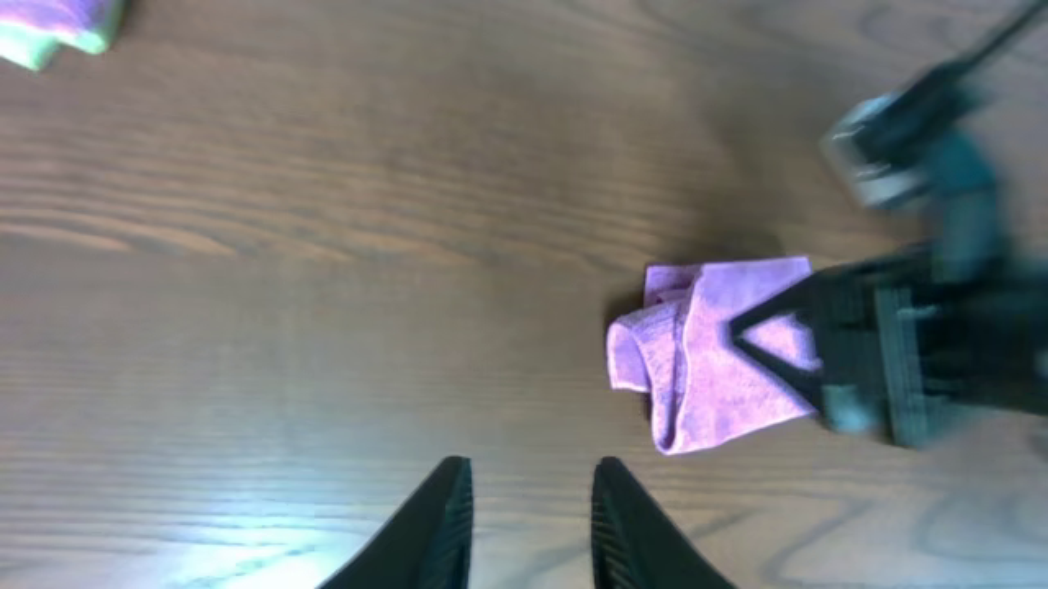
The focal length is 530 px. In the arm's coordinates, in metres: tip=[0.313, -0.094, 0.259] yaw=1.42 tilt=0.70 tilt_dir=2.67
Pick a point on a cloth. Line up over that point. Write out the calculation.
Cloth: pixel (718, 400)
Going straight down, the gripper lands at: (420, 424)
Gap right in the picture ~ 0.203 m
Gap up in the picture ~ 0.019 m
Picture right, in the arm's axes = (cos(yaw), sin(yaw)) = (cos(1.42), sin(1.42)) = (0.150, 0.989)
Picture up, in the arm's axes = (-sin(yaw), cos(yaw)) = (-0.989, 0.150)
Move = gap right * picture right + gap up * picture up = 0.203 * (0.150, 0.989) + 0.019 * (-0.989, 0.150) = (0.012, 0.204) m
Goal = tip + move = (0.313, -0.094) + (0.012, 0.204) = (0.325, 0.110) m
Distance to move = sqrt(0.012**2 + 0.204**2) = 0.204 m
Lined up already (within 0.02 m)? 0.204 >= 0.02, so no
